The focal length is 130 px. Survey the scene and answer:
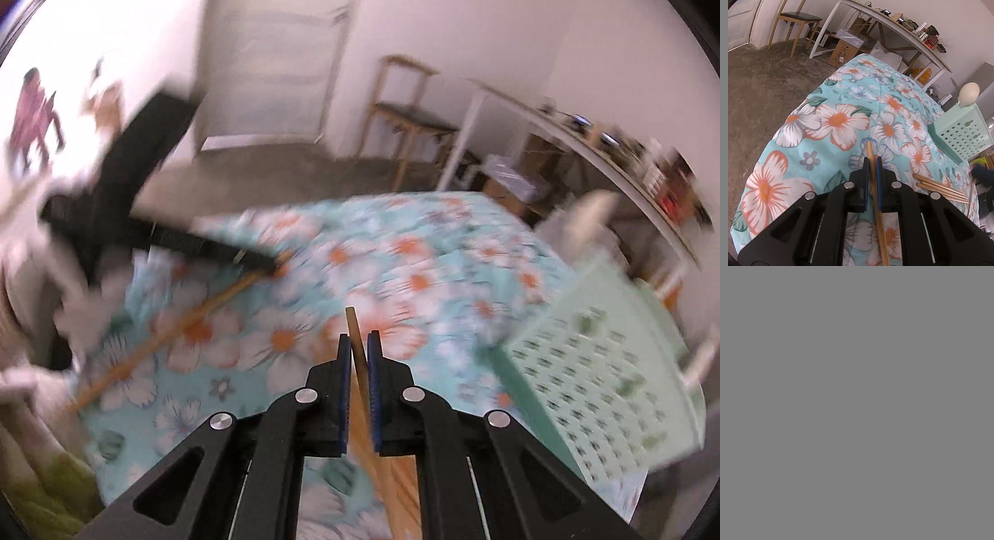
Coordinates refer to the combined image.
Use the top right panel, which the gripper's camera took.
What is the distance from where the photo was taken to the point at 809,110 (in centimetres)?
13.6

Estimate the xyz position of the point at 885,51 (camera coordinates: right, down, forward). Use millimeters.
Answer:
(283, -995, 1285)

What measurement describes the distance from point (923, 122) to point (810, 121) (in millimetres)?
232

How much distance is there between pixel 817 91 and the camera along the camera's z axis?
0.554 feet

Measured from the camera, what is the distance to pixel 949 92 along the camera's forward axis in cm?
186.4

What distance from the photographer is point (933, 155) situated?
203 mm

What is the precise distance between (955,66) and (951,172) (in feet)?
7.619

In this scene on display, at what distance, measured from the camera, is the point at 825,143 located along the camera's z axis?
114 millimetres

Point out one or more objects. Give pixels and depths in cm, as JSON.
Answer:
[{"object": "mint-green basket", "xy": [966, 139], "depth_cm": 23.0}, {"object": "flowered cloth", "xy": [835, 123], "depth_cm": 13.2}]

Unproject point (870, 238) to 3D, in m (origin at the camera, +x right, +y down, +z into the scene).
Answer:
(0.005, 0.093, 0.082)

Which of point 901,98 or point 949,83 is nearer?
point 901,98

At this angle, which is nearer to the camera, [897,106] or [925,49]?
[897,106]

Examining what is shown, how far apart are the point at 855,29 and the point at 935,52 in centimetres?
135.2

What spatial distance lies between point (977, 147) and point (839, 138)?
36.0cm

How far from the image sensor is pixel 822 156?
105 mm

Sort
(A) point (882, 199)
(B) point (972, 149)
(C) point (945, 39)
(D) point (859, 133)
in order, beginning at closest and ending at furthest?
(A) point (882, 199) → (D) point (859, 133) → (B) point (972, 149) → (C) point (945, 39)

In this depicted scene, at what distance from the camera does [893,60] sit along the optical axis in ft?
4.178

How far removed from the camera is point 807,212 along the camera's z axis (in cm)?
5.5
